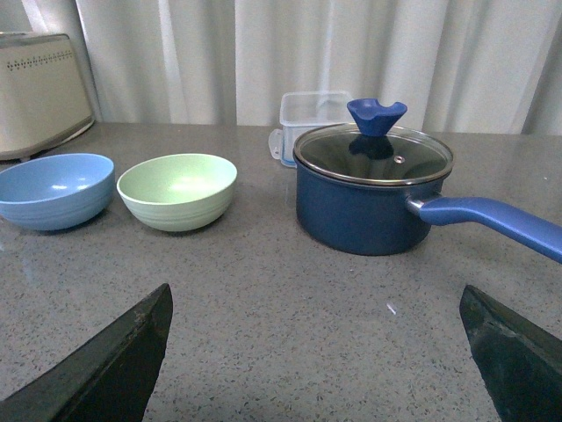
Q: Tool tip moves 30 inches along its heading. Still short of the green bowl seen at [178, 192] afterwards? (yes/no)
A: No.
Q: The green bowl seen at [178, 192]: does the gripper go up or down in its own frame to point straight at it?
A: Move down.
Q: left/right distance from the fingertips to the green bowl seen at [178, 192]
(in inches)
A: 5.6 inches to the left or so.
